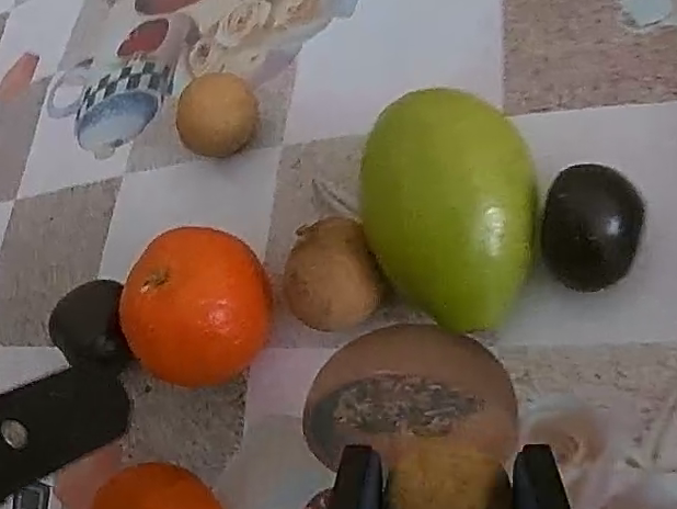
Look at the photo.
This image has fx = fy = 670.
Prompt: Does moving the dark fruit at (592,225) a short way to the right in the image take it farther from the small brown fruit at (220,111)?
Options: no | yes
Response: yes

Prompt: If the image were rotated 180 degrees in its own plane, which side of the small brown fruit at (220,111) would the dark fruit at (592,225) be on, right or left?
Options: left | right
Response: left

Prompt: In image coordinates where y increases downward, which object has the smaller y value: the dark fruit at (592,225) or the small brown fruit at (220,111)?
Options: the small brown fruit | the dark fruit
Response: the small brown fruit

